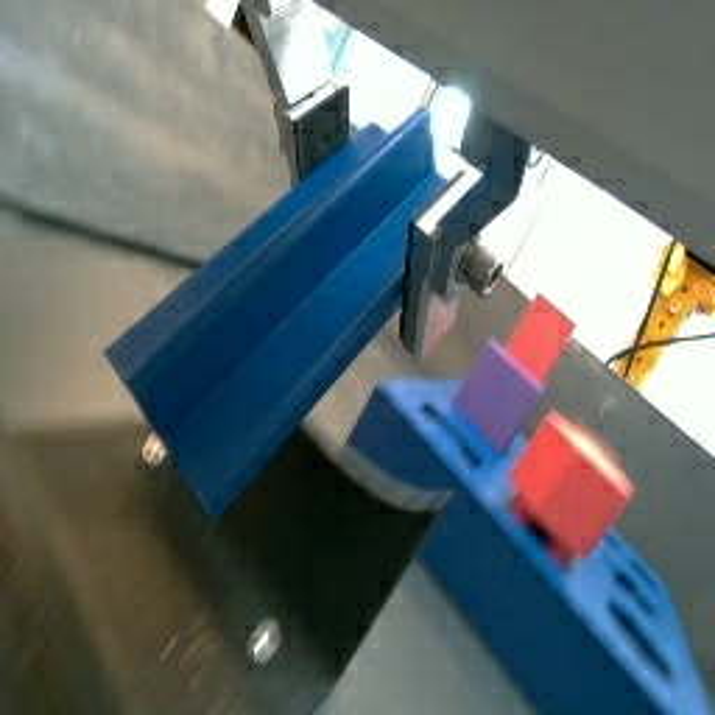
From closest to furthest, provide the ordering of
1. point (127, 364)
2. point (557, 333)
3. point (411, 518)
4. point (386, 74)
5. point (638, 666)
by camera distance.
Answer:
point (127, 364) → point (411, 518) → point (638, 666) → point (557, 333) → point (386, 74)

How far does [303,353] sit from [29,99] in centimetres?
28.0

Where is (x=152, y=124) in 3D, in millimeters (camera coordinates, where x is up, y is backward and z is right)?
(142, -351, -160)

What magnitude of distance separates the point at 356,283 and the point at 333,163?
2.9 cm

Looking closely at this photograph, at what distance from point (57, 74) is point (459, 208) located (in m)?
0.312

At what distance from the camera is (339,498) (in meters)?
0.165

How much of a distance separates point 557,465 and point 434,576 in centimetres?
9.0

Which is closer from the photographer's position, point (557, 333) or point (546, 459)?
point (546, 459)

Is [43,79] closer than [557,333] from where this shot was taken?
Yes

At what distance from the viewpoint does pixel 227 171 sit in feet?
1.382

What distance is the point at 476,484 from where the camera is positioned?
0.866 feet

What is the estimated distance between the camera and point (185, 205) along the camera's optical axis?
1.216ft

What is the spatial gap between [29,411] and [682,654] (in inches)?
15.10

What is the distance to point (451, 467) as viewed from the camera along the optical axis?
0.267m

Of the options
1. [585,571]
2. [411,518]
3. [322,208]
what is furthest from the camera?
[585,571]

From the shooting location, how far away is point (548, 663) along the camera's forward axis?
0.774ft

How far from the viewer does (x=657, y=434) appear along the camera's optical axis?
47.9cm

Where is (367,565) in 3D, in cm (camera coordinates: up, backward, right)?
(-5.7, -15.9, 0.7)

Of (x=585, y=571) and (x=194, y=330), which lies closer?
(x=194, y=330)

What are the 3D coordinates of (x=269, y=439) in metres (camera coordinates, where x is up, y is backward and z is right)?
(-0.014, -0.101, -0.018)

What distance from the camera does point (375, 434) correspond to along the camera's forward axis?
29.2 centimetres

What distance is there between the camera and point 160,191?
1.150 feet

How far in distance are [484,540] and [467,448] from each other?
0.071 meters
